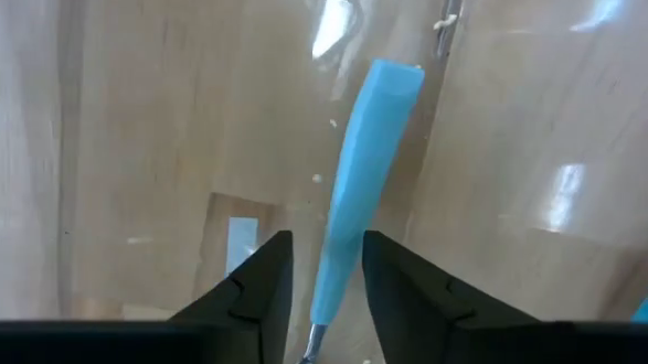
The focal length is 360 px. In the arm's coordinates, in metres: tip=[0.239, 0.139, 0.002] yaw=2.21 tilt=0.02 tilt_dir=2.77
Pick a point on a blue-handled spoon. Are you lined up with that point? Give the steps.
Blue-handled spoon: at (360, 179)
Where the gripper would land: (329, 239)
Gap right in the picture ≈ 0.009 m
Gap up in the picture ≈ 0.020 m
Picture right, in the arm's axes = (cos(yaw), sin(yaw)) = (cos(2.21), sin(2.21)) = (-0.597, 0.803)
Picture up, in the arm's axes = (-sin(yaw), cos(yaw)) = (-0.803, -0.597)
Move = gap right × picture right + gap up × picture up = 0.009 × (-0.597, 0.803) + 0.020 × (-0.803, -0.597) = (-0.021, -0.005) m
Goal = tip + move = (0.239, 0.139) + (-0.021, -0.005) = (0.218, 0.134) m
Distance to move = √((-0.021)² + (-0.005)²) = 0.022 m
Lined up (within 0.02 m)? 0.022 ≥ 0.02, so no
